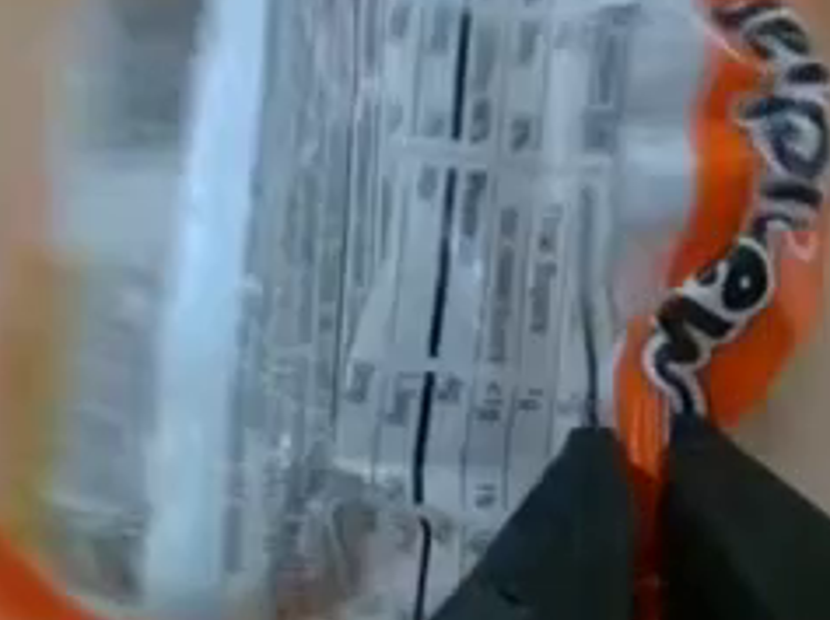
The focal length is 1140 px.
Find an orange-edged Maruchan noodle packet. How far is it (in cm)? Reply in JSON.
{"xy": [432, 225], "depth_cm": 12.0}
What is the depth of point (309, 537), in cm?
12.0
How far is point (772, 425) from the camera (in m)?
0.143
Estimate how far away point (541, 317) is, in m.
0.117
